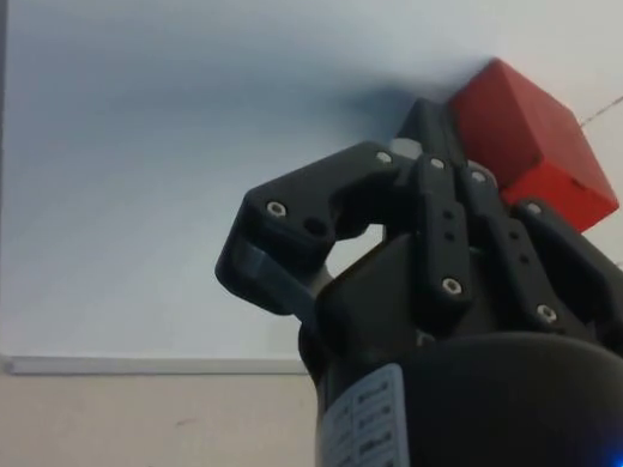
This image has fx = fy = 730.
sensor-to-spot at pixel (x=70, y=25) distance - 240 mm
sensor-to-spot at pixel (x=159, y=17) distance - 242 mm
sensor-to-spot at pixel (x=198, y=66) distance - 259 mm
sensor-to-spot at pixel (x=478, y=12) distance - 256 mm
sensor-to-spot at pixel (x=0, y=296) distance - 347 mm
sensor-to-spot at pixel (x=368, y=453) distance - 109 mm
